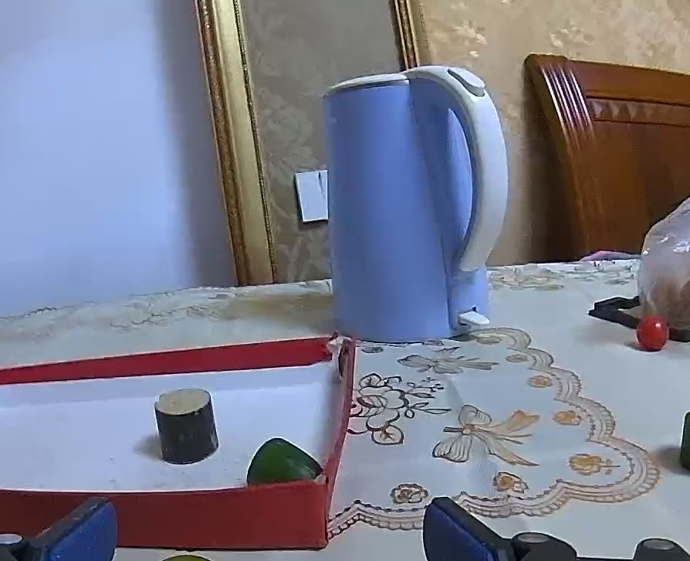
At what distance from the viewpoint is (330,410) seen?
0.368 metres

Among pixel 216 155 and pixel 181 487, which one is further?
pixel 216 155

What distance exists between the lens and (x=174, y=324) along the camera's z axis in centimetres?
62.9

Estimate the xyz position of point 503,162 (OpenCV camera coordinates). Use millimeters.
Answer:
(124, -94, 437)

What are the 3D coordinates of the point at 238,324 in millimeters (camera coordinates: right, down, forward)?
(-112, 46, 607)

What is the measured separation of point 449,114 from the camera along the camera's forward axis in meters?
0.480

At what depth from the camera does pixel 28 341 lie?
0.638 m

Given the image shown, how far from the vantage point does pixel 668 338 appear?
16.56 inches

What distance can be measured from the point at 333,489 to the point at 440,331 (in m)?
0.259

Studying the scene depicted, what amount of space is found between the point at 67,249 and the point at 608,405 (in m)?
1.018

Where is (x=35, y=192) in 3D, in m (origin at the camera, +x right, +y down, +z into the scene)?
(-0.600, -0.192, 1.020)

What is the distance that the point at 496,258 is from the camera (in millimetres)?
1160

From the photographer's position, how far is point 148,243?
1.086 metres

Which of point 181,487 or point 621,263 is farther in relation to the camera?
point 621,263

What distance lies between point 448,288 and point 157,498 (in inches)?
12.86

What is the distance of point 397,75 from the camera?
0.477 meters

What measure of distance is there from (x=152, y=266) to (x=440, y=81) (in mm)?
807

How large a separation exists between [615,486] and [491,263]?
927 millimetres

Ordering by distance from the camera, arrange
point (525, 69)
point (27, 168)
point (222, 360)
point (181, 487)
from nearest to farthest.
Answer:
1. point (181, 487)
2. point (222, 360)
3. point (27, 168)
4. point (525, 69)

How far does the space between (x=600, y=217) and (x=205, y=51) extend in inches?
31.52

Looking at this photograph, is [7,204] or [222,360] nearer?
[222,360]

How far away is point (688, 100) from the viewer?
114.7 centimetres

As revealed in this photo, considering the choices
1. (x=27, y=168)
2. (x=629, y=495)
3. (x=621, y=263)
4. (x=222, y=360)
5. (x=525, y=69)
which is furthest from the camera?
(x=525, y=69)
